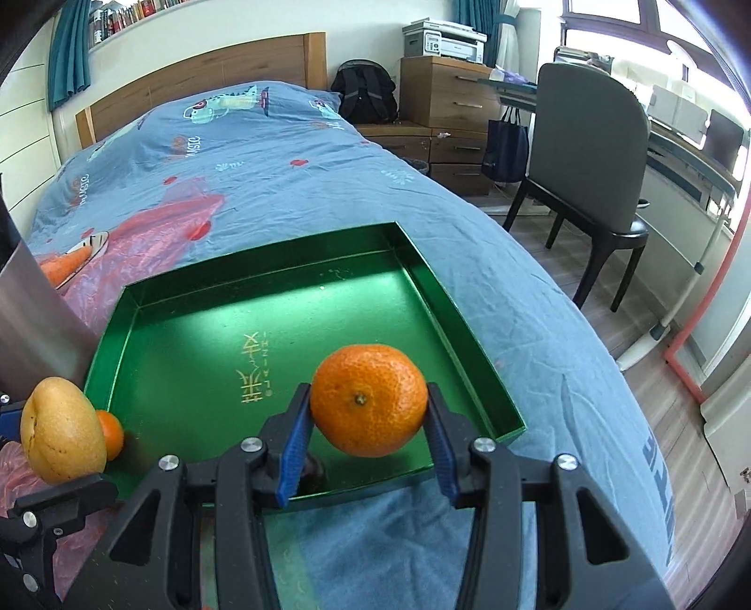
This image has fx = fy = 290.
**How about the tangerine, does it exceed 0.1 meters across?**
no

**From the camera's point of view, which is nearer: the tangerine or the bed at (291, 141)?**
the tangerine

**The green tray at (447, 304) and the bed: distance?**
0.772 meters

